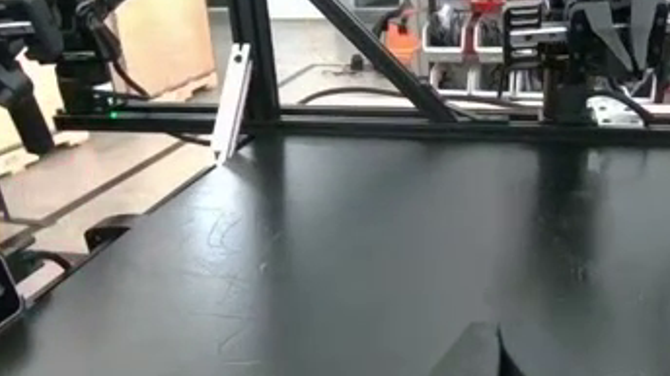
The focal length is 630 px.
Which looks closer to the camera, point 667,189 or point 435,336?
point 435,336

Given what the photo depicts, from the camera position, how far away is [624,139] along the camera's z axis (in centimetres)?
65.9

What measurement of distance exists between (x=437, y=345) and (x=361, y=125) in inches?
16.70

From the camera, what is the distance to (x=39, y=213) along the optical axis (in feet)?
9.765

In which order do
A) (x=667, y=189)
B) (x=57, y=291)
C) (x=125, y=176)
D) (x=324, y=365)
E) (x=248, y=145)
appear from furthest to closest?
(x=125, y=176)
(x=248, y=145)
(x=667, y=189)
(x=57, y=291)
(x=324, y=365)

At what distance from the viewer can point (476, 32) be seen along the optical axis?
215.1 cm

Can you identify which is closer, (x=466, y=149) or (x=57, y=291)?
(x=57, y=291)

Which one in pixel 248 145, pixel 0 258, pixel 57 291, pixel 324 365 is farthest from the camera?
pixel 248 145

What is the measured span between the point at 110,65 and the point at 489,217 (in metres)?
0.574

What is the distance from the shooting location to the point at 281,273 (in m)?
0.466

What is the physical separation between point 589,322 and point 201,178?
1.396 feet

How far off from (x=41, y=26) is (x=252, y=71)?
0.216m

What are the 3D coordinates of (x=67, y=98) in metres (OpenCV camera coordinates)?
(-0.332, -0.110, 0.862)

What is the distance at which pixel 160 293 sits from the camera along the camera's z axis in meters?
0.457

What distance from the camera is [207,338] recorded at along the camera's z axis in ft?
1.310

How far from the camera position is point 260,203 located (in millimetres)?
591

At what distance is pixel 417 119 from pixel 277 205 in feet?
0.777

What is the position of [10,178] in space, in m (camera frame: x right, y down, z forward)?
(-1.577, -0.036, 3.379)

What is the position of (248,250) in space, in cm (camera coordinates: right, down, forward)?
(-6.5, 5.0, 50.5)

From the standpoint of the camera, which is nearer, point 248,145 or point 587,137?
point 587,137

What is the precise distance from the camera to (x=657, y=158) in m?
0.605

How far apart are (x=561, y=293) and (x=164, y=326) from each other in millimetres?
260

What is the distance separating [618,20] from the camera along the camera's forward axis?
0.496 m
